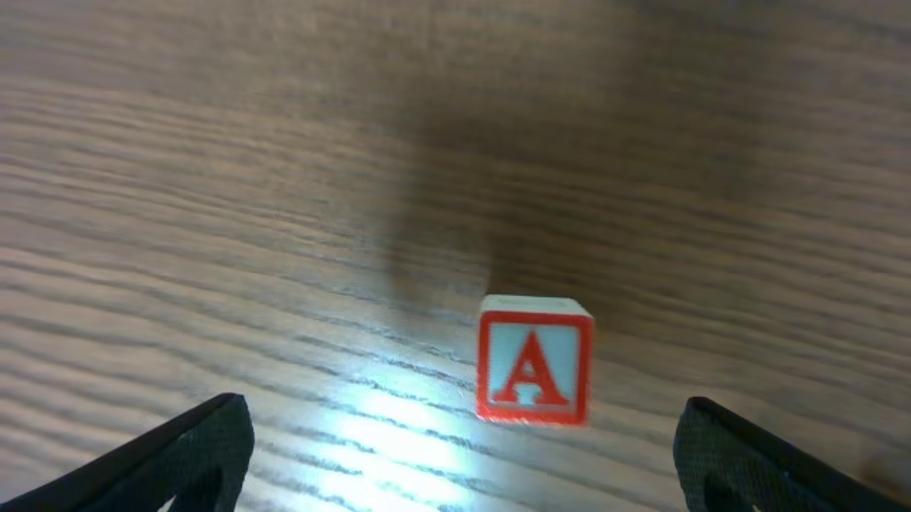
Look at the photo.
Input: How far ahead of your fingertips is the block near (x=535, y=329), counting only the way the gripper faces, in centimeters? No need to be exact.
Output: Close to 3 centimeters.
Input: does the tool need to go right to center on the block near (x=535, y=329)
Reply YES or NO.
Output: YES
